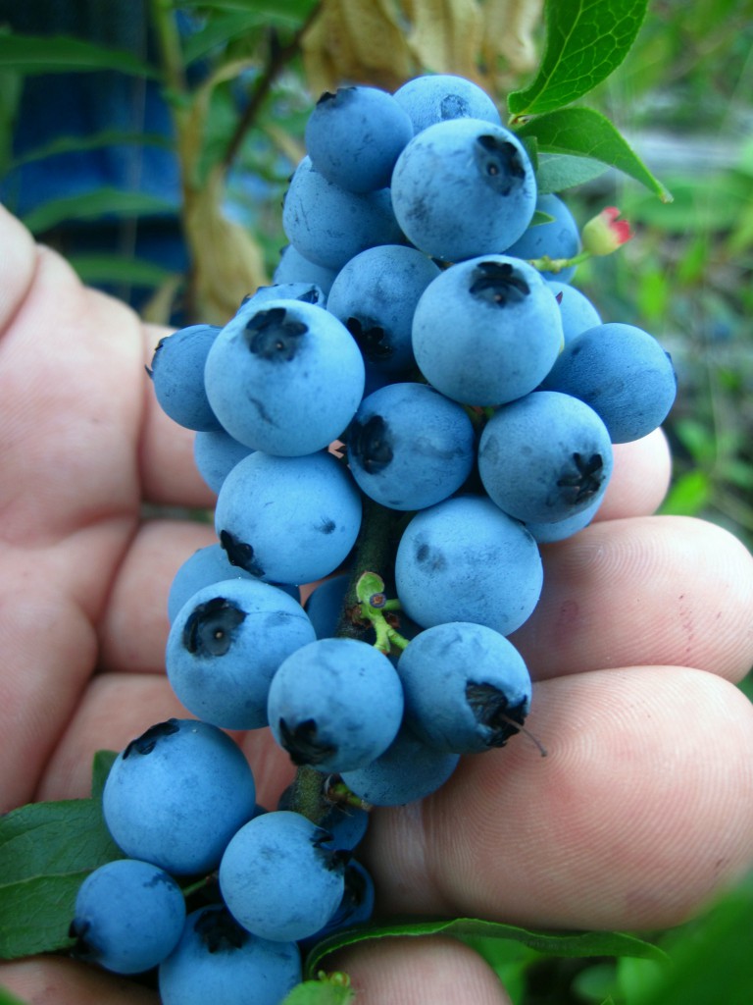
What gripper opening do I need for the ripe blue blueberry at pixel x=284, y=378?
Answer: 0.012 metres.
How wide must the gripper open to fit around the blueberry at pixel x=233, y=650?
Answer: 0.012 metres.
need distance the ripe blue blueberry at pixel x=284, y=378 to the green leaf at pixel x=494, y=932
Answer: 0.052 metres.
